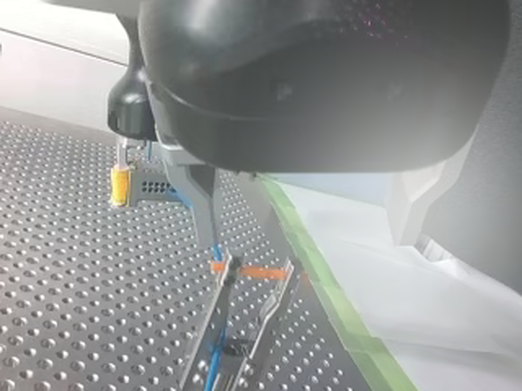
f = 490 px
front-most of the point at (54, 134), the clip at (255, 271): The clip at (255, 271).
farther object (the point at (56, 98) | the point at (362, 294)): The point at (56, 98).
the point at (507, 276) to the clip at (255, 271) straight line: 72.1 cm.
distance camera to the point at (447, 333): 56.1 cm.
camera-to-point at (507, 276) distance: 78.1 cm.
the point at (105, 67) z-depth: 117.8 cm.
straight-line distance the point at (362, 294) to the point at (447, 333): 10.4 cm.
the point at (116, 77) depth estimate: 119.3 cm.
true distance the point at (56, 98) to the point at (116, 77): 14.7 cm.
